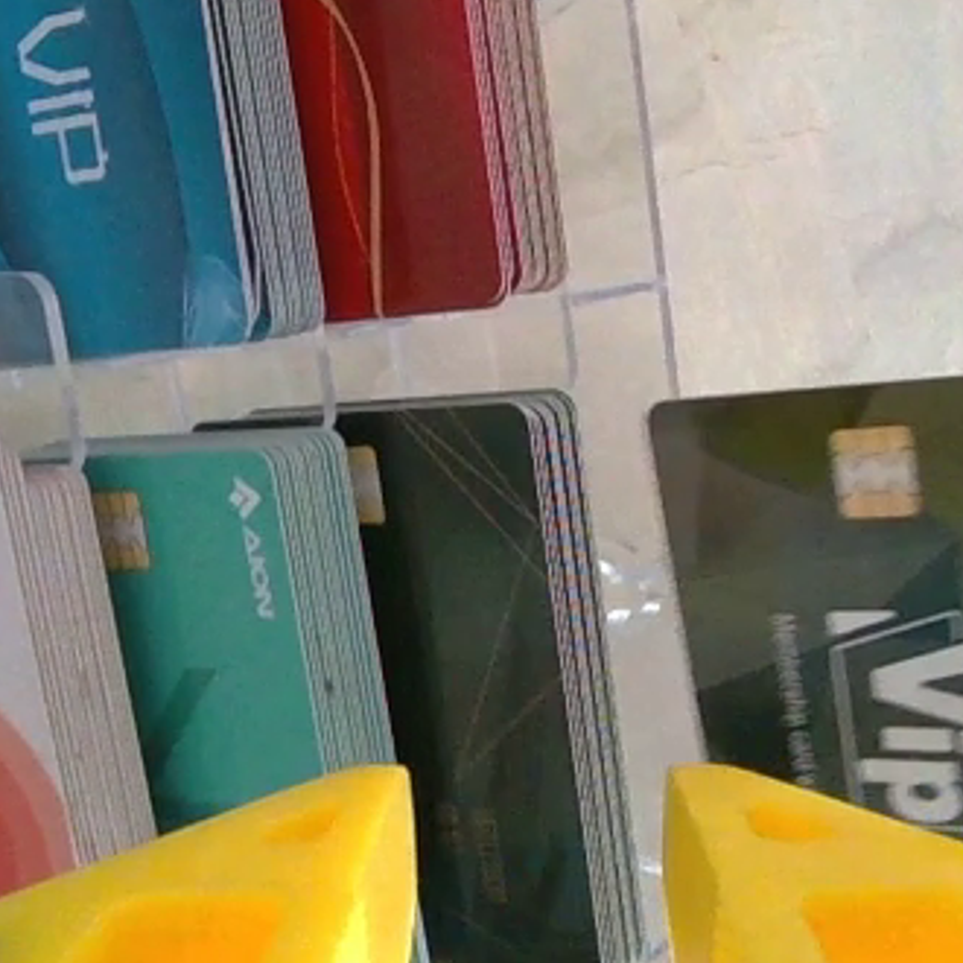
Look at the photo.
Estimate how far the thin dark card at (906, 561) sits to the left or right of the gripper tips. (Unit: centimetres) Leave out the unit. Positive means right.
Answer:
4.3
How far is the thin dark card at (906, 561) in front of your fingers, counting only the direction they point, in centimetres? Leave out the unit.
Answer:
4.3
